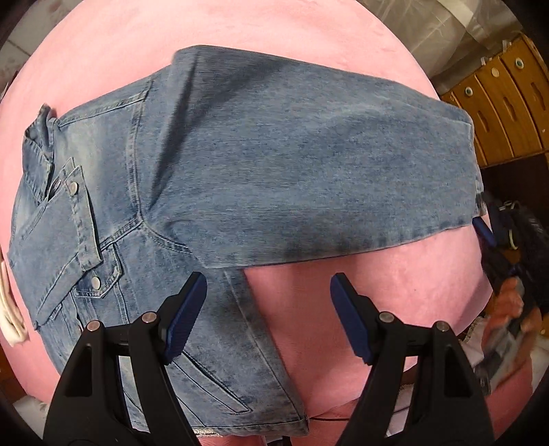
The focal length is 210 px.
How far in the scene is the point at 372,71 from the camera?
220mm

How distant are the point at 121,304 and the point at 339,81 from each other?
1.256 feet

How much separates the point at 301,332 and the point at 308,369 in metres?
0.056

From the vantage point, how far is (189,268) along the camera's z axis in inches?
7.99

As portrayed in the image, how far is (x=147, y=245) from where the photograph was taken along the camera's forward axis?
0.197 m

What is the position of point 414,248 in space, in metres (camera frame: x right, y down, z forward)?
(0.164, 0.033, 0.205)

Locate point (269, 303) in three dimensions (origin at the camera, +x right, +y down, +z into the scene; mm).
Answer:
(-5, 85, 205)

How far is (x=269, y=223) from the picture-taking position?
0.636 feet

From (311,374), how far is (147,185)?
0.948 feet

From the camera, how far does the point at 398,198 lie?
0.204m

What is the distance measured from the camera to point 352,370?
0.201 metres

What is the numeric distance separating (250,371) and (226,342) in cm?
4.7

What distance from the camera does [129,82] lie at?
209 mm

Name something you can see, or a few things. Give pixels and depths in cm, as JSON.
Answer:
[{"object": "denim jacket", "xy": [213, 192], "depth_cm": 19.5}, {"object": "pink bed", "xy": [312, 312], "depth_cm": 20.5}]

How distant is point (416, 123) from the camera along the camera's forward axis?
0.202 metres
